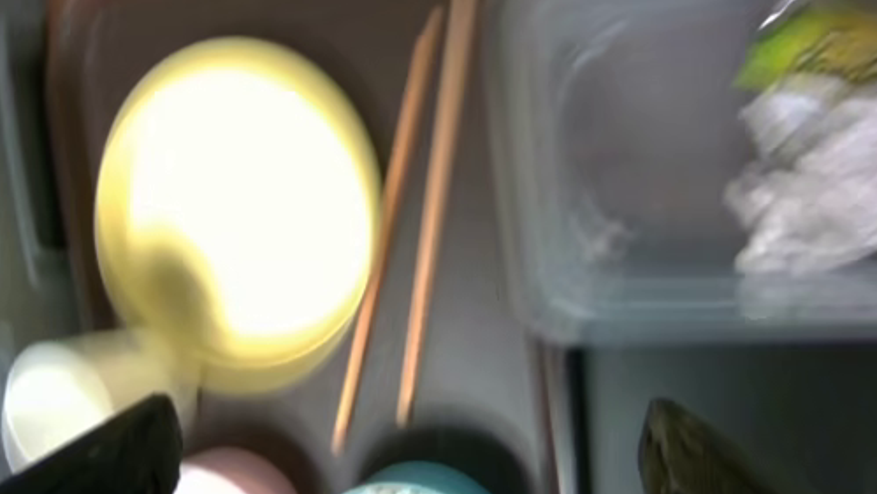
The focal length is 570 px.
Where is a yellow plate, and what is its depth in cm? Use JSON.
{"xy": [238, 204], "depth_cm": 33.0}
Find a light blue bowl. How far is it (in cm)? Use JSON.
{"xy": [436, 486], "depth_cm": 28.8}
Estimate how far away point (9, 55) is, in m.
0.39
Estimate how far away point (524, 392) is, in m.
0.29
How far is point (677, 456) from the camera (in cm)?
7.5
